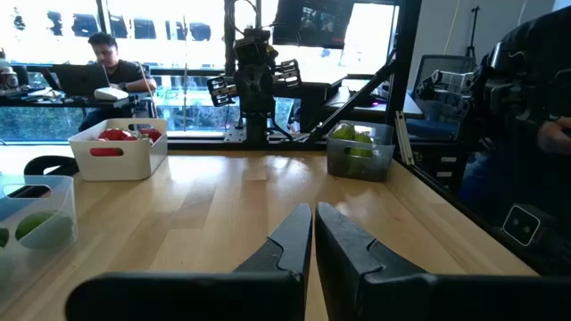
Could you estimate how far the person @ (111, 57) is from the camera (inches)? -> 93.5 inches
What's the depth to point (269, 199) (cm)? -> 51.9 centimetres
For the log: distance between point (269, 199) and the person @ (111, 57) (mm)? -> 2531 millimetres
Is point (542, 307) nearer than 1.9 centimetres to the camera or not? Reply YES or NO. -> NO
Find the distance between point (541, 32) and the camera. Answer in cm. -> 51.8 centimetres
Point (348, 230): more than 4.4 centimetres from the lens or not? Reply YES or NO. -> YES
